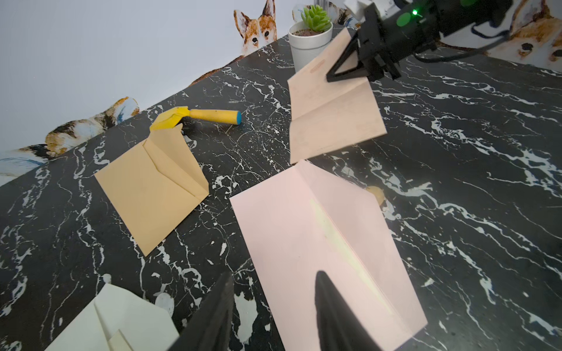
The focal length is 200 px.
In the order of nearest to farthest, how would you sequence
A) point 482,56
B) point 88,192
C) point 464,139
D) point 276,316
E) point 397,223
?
point 276,316 → point 397,223 → point 464,139 → point 88,192 → point 482,56

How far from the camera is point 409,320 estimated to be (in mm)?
185

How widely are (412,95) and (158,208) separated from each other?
477 millimetres

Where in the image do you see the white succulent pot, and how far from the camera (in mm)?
(308, 42), 385 mm

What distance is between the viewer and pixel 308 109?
0.343m

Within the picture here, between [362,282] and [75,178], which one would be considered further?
[75,178]

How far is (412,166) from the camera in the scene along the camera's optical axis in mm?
281

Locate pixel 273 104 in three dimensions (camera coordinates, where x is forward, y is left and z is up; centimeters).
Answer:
(41.2, 0.3, 13.0)

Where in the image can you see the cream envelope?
(121, 321)

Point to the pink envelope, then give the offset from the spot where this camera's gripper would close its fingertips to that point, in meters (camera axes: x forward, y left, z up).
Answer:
(303, 231), offset (0.151, -0.036, -0.020)

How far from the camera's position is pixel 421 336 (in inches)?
7.00

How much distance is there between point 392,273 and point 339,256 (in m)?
0.055

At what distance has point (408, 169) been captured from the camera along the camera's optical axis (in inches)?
10.97

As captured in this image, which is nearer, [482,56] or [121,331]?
[121,331]

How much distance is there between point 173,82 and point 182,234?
409 millimetres

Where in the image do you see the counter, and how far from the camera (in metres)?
[455,182], 0.258 metres

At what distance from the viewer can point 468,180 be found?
0.843 ft

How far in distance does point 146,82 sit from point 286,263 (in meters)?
0.507

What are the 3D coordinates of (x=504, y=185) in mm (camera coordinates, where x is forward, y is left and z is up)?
(247, -289, -17)

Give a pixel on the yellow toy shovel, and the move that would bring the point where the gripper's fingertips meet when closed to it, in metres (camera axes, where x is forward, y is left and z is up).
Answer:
[213,115], offset (0.279, 0.118, 0.150)

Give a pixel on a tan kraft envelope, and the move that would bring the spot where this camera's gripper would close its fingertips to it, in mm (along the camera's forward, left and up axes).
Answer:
(152, 194), offset (217, 194, 15)

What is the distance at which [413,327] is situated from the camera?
7.16 inches

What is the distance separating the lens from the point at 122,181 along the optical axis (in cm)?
33.9
